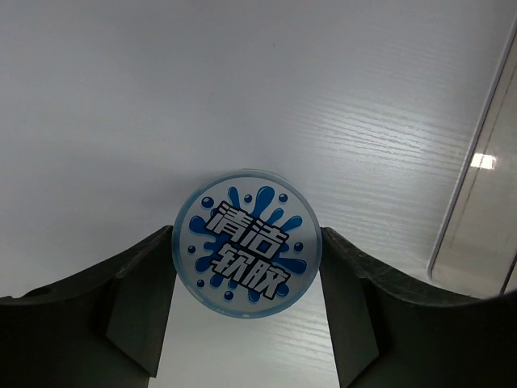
The blue splash lid width? (Unit: millimeters) -> Approximately 63 mm
